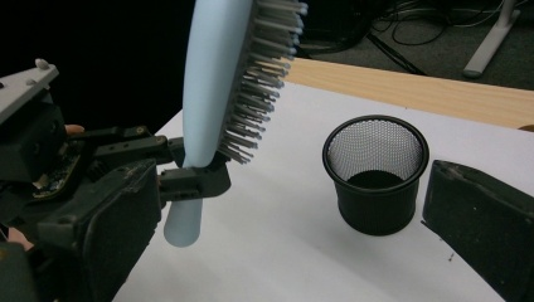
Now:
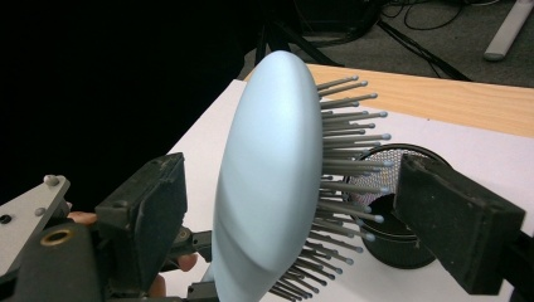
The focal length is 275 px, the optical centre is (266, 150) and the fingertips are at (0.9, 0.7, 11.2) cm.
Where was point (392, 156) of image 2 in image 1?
[374, 128]
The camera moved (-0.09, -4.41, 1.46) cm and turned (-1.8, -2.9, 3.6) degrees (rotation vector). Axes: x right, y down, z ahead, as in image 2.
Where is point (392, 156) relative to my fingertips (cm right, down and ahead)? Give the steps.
Match in image 1: (374, 128)
Lens distortion: small
Corrected for the turn = (374, 128) rotated by (1.8, 2.9, -3.6) degrees = (389, 111)
Parallax in y = 111 − 156 = -45 px
Pixels from centre = 111 − 150 = -39 px
Depth = (focal length × move down − pixels from centre × move ahead) ÷ parallax = (275 × (-4.41) − (-39) × 1.46) ÷ (-45) = (-1212.75 − (-56.94)) ÷ (-45) = -1155.81 ÷ (-45) = 25.7 cm
Right of the camera = (x − centre x) × depth ÷ focal length = (392 − 266) × 25.7 ÷ 275 = 11.8 cm
Down from the camera = (y − centre y) × depth ÷ focal length = (156 − 150) × 25.7 ÷ 275 = 0.6 cm
Offset = (right, down, depth) − fingertips = (11.8, 0.6, 25.7) − (0.9, 0.7, 11.2) = (10.9, -0.1, 14.5) cm
Would the fingertips close on that exact spot? no
